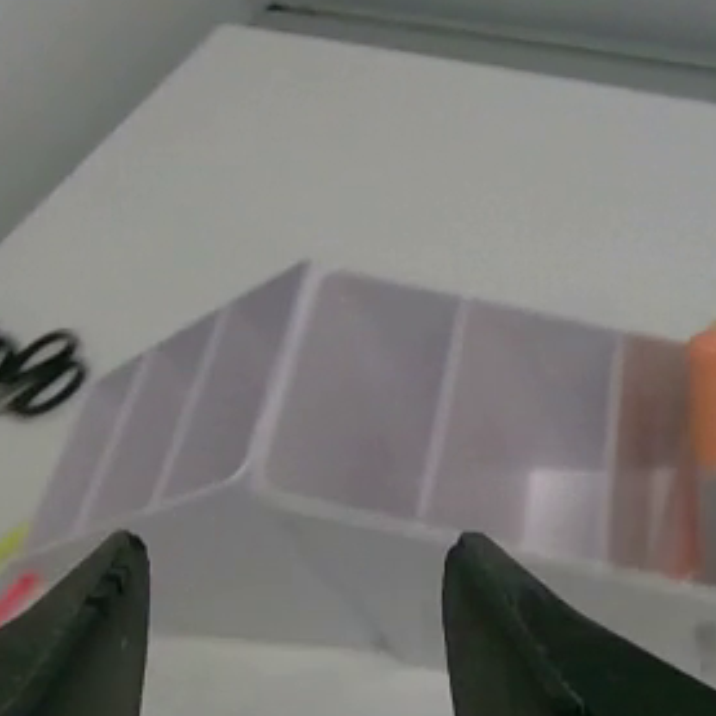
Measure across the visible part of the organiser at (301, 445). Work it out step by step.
Real size ≈ 13.8 cm
Opposite edges: (395, 655), (442, 296)
Size in the image = √((442 − 395)² + (655 − 296)²) = 362 px
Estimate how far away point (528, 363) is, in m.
0.37
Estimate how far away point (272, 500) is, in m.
0.31
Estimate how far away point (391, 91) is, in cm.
64.2
